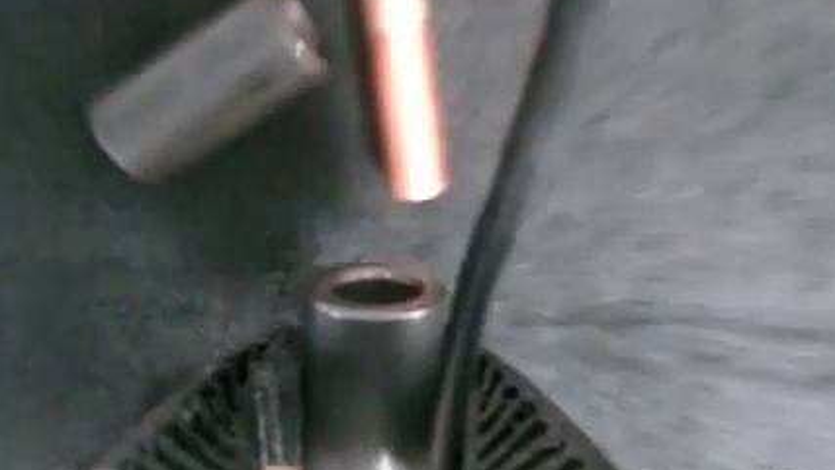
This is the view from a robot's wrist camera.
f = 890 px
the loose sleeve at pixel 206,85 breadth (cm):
1.9
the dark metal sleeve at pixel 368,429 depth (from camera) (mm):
114
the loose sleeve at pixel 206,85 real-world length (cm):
4.4
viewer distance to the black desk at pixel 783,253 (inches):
6.4
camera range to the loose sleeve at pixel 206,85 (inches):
6.1
